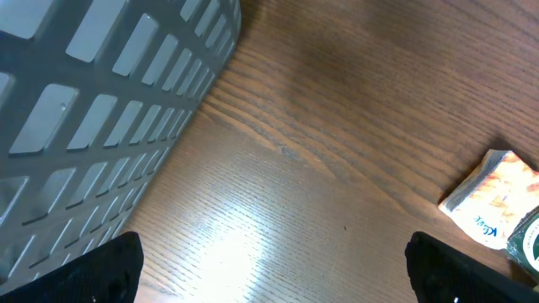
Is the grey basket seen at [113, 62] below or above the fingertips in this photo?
Above.

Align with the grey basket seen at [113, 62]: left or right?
Left.

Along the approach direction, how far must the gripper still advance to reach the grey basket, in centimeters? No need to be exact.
Approximately 4 centimeters.

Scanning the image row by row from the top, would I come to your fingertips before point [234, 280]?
Yes.

